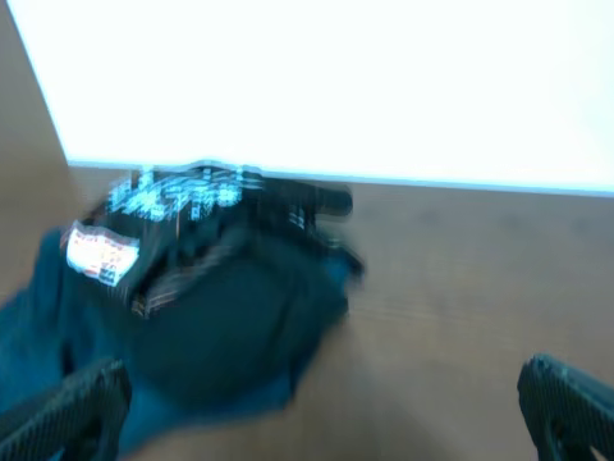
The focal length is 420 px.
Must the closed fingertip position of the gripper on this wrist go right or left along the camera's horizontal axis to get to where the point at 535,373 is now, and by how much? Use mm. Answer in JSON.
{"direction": "right", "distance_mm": 46}

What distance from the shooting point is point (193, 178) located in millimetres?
352

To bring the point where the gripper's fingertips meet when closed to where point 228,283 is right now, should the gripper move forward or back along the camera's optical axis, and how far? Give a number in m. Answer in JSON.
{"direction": "forward", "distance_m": 0.193}

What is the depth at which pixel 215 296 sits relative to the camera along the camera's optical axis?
28.4 centimetres

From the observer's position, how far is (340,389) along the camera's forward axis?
350mm

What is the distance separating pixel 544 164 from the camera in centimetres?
60.5

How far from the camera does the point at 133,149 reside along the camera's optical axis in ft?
2.39

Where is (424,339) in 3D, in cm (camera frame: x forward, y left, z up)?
(39.2, -11.2, -10.4)

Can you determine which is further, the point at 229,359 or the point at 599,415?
the point at 229,359

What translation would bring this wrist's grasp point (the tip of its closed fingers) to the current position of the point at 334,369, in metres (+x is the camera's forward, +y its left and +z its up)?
(0.272, -0.021, -0.089)

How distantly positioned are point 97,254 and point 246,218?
106mm

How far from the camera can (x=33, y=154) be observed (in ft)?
2.26

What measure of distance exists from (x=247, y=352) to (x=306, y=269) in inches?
2.83

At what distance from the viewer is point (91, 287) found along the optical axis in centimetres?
29.3

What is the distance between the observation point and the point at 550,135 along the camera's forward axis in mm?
579

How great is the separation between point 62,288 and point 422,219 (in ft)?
1.40

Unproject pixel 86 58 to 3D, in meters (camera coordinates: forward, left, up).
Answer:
(0.657, 0.342, 0.268)

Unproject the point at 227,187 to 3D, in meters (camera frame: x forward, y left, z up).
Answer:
(0.321, 0.061, 0.033)

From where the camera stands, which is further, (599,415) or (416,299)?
(416,299)

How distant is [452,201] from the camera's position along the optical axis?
601 millimetres

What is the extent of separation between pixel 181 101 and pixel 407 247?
0.42 metres

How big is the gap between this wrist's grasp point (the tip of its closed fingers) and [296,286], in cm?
20.7

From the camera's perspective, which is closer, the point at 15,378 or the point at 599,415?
the point at 599,415

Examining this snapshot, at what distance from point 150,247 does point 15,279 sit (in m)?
0.30

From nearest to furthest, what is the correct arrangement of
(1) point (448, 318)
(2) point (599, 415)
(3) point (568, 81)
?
1. (2) point (599, 415)
2. (1) point (448, 318)
3. (3) point (568, 81)

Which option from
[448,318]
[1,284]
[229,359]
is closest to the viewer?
[229,359]

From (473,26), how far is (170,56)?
1.420 feet
